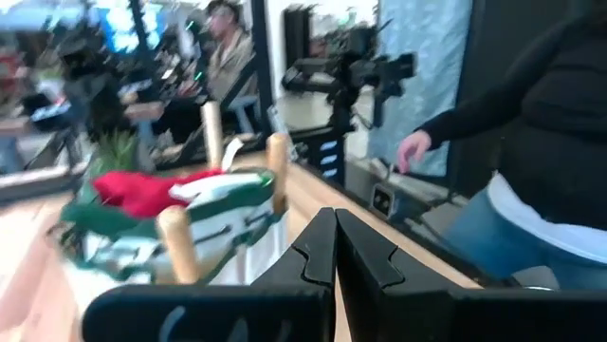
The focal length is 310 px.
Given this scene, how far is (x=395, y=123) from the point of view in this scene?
2.69 meters

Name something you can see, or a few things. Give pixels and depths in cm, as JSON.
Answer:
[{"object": "person", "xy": [531, 142], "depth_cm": 65.2}]

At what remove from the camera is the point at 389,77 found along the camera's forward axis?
0.82 m

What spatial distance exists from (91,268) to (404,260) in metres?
0.30

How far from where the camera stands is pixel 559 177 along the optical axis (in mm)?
606

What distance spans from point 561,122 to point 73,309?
83.5 cm

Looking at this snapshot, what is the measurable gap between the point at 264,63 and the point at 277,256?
20.74 inches

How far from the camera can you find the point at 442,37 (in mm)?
2085

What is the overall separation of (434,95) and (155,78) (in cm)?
217.4

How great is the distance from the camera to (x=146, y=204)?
0.912ft

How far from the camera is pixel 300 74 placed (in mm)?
1121

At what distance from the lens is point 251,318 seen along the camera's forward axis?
0.116 feet

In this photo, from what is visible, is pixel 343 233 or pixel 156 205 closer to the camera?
pixel 343 233

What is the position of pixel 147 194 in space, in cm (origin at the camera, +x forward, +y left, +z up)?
(29.0, 15.0, -2.0)

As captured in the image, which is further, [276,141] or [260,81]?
[260,81]

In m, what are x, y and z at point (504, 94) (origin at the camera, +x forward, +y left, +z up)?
(0.722, -0.471, 0.187)

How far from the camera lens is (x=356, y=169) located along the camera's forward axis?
125.11 inches

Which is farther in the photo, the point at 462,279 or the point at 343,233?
the point at 462,279
